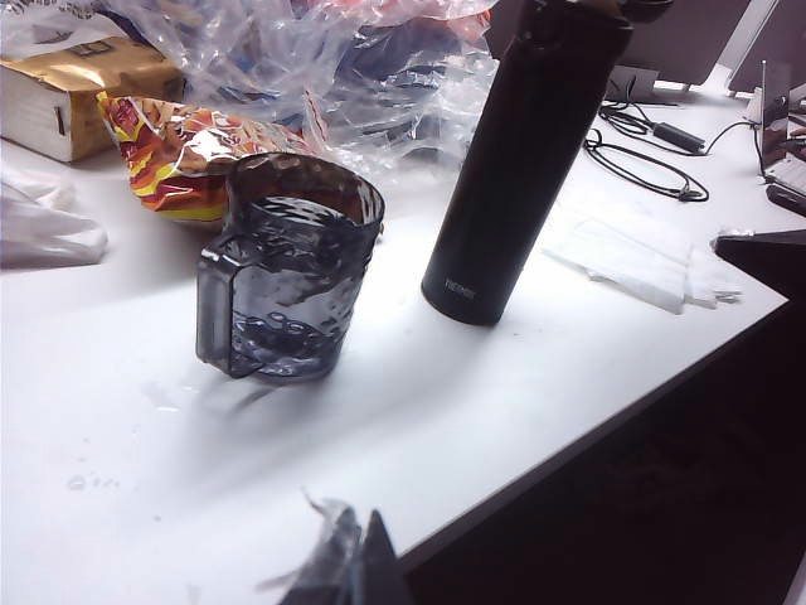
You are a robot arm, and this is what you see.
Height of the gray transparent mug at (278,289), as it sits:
96 millimetres
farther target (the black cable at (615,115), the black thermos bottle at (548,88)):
the black cable
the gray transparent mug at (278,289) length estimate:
119 millimetres
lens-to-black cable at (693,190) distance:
844 millimetres
